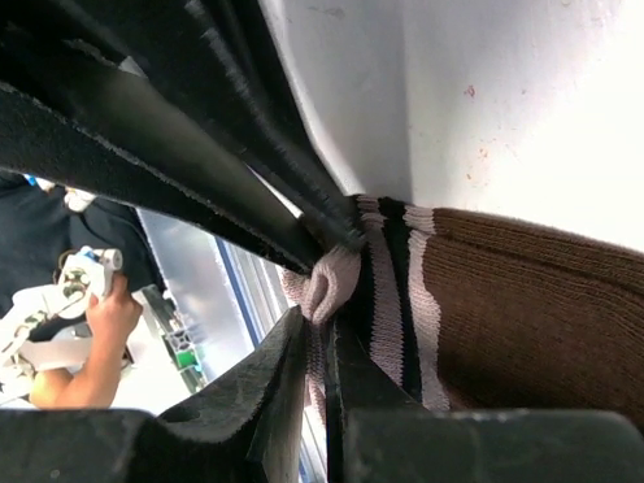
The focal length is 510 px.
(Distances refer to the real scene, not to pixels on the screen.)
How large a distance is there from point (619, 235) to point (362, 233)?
65 millimetres

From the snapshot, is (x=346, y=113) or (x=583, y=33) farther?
(x=346, y=113)

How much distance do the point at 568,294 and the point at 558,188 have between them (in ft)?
0.06

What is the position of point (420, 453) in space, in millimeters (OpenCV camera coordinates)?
(6, 14, 32)

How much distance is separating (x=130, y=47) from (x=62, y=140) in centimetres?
2.2

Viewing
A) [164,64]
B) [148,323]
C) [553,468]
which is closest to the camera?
[553,468]

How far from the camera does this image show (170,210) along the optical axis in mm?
109

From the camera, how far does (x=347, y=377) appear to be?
92 millimetres

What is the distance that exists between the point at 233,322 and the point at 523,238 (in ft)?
1.12

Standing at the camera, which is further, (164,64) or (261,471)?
(164,64)

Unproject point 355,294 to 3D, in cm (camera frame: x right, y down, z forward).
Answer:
(0.9, 1.5, 14.3)

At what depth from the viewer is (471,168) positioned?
0.11 m

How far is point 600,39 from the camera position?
72 mm

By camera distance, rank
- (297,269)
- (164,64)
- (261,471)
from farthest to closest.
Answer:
(297,269)
(164,64)
(261,471)

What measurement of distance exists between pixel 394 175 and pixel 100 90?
0.07 m

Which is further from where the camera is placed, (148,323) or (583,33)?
(148,323)

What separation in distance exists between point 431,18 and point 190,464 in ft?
0.30

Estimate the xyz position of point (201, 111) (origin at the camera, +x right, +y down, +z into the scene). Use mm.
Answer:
(-22, -23, 93)

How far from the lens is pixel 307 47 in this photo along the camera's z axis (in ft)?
0.49

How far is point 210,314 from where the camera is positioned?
50.7 cm

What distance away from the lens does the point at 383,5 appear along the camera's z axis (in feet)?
0.37

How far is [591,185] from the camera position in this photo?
3.22 inches

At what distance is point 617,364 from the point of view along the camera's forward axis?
3.32 inches
